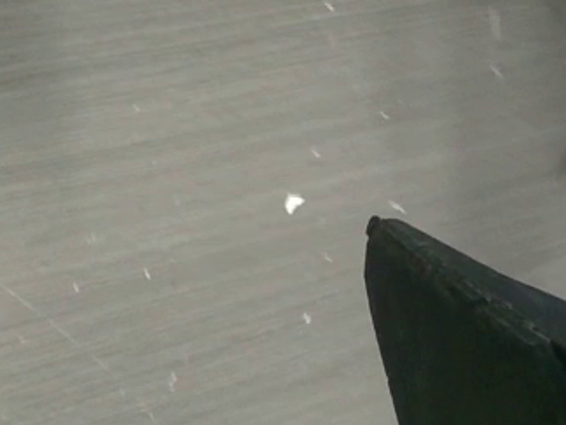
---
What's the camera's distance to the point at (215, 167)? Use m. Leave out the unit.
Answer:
0.361
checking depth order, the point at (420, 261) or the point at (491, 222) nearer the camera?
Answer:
point at (420, 261)
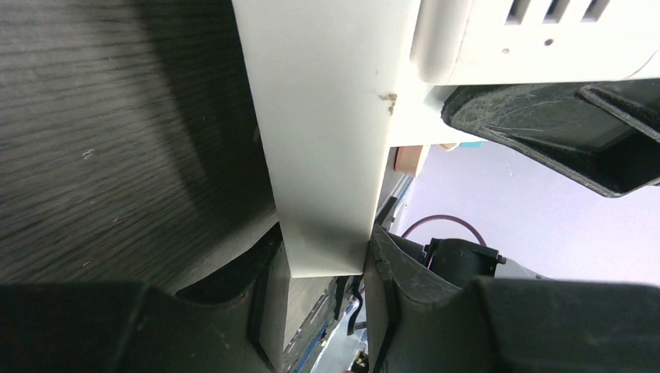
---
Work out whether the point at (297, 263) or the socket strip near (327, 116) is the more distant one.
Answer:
point at (297, 263)
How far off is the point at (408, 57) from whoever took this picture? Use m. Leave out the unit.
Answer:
0.071
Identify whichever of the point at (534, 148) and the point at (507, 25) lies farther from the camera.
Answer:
point at (534, 148)
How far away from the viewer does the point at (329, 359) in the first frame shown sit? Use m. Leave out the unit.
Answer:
0.420
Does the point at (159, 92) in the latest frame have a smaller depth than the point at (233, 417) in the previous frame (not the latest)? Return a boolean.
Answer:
true
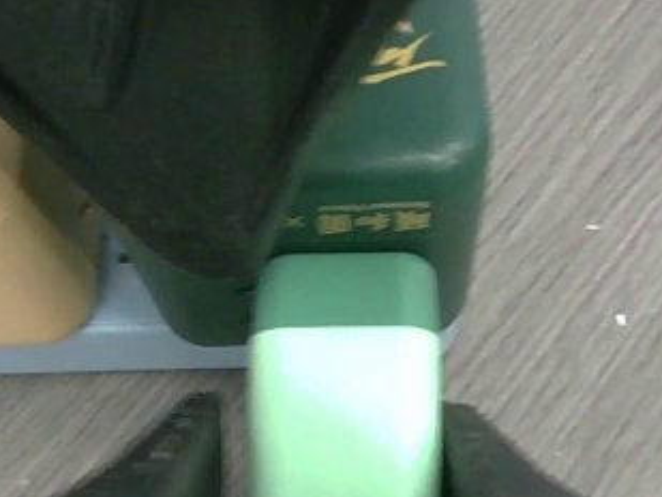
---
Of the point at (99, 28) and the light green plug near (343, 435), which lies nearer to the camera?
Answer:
point at (99, 28)
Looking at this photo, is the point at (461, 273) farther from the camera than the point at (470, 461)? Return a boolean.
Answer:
true
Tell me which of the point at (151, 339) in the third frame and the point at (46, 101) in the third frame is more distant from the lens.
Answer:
point at (151, 339) in the third frame
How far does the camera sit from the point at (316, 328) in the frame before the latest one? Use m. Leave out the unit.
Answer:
0.328
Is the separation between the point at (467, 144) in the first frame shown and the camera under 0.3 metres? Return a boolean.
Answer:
false
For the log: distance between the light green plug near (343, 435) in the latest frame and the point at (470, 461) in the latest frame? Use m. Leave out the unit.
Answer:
0.018
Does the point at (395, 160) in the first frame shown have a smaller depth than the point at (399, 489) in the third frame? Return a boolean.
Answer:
false
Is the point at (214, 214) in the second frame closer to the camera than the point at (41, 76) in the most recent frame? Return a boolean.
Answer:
false
